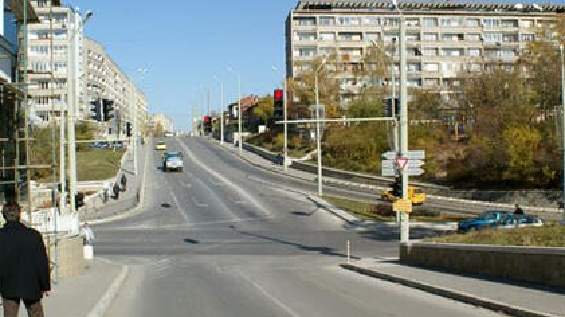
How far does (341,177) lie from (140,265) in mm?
42922

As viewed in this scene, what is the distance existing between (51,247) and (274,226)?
71.8 feet

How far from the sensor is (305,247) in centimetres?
2928

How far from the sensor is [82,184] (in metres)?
56.1

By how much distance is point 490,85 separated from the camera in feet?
211

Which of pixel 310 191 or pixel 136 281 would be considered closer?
pixel 136 281

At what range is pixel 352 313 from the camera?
1140cm

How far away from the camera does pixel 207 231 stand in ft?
119

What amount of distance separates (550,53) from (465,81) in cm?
993

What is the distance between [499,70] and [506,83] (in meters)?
1.87

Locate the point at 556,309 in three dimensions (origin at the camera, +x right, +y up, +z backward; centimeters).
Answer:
(459, -253, -1015)

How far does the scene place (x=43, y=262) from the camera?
6.84 meters

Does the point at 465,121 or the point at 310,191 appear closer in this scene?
the point at 310,191

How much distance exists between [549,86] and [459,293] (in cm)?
5393

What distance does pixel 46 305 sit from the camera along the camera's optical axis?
475 inches

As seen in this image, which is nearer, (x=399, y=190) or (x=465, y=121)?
(x=399, y=190)

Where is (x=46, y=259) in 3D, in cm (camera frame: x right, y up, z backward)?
(-258, -111, -681)

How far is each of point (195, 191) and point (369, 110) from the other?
26660 mm

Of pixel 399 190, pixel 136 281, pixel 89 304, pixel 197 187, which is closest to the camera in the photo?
pixel 89 304

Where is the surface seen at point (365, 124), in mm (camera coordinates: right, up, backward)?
(9511, 3891, -70463)

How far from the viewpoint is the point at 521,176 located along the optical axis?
49997 mm

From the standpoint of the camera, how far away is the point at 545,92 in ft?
202

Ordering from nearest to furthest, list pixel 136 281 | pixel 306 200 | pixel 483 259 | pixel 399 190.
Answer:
1. pixel 483 259
2. pixel 136 281
3. pixel 399 190
4. pixel 306 200
